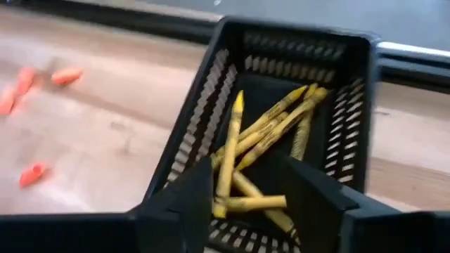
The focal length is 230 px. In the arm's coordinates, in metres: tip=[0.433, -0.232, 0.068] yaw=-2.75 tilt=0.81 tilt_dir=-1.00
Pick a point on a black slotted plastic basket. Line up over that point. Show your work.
Black slotted plastic basket: pixel (281, 64)
Where the gripper would land: (260, 188)
Gap right in the picture ≈ 0.024 m
Gap up in the picture ≈ 0.098 m
Picture right, in the arm's axes = (cos(yaw), sin(yaw)) = (cos(-2.75), sin(-2.75)) = (-0.924, -0.382)
Picture up, in the arm's axes = (-sin(yaw), cos(yaw)) = (0.382, -0.924)
Move = gap right * picture right + gap up * picture up = 0.024 * (-0.924, -0.382) + 0.098 * (0.382, -0.924) = (0.015, -0.100) m
Target = tip + move = (0.433, -0.232) + (0.015, -0.100) = (0.448, -0.332) m
Distance to move = sqrt(0.015^2 + (-0.100)^2) = 0.101 m
Lined up before the move (within 0.02 m)? 0.101 >= 0.02, so no
